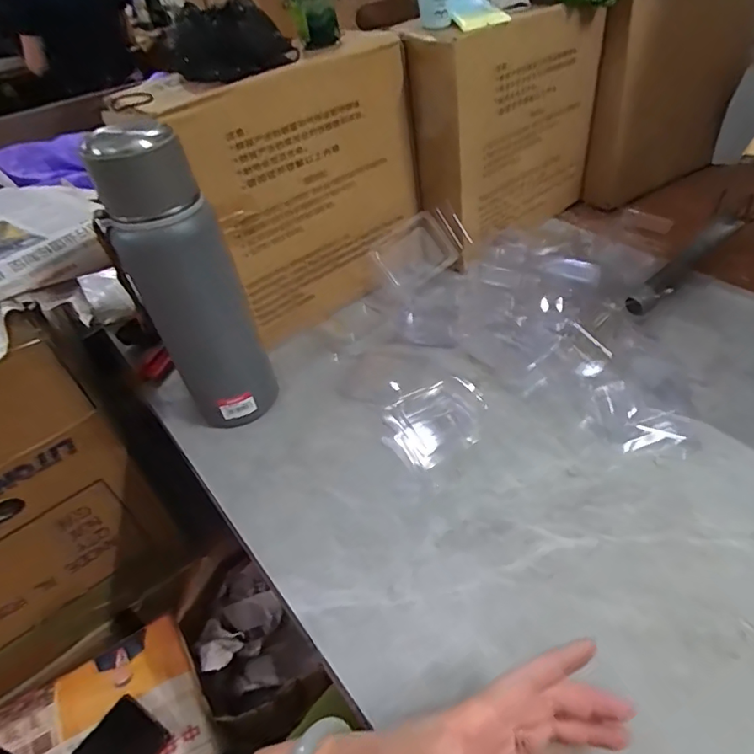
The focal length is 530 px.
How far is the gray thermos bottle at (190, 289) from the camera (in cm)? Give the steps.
Edges: (114, 115), (238, 425)
True size ≈ 29.4 cm
Size in pixels = √((238 − 114)² + (425 − 115)²) = 334 px
Distance = focal length × true size ÷ size in pixels = 530 × 29.4 ÷ 334 = 46.7 cm
